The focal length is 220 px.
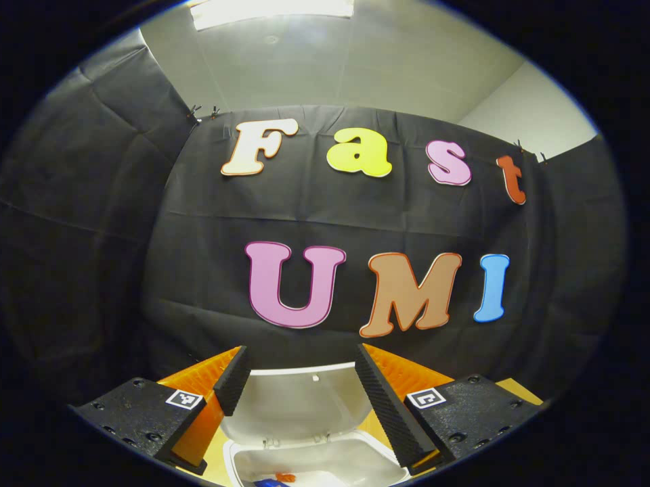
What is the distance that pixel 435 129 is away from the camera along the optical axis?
0.686 metres

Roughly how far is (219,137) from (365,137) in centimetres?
59.1

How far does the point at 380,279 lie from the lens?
0.596 m

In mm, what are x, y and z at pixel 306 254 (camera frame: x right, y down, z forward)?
(-53, 37, 610)

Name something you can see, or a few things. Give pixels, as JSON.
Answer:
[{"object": "white plastic desktop garbage bin", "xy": [316, 460]}, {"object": "blue pop can", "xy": [265, 483]}]

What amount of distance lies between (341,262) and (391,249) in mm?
156

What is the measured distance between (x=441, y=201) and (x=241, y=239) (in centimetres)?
67.3

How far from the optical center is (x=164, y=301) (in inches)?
23.41

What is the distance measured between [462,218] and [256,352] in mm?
855

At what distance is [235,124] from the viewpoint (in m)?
0.728

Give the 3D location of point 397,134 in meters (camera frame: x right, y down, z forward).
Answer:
(0.288, -0.472, 0.689)

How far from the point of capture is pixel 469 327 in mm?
584

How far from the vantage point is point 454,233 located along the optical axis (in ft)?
2.041

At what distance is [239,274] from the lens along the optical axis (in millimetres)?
615

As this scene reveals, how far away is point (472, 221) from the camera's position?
624 mm
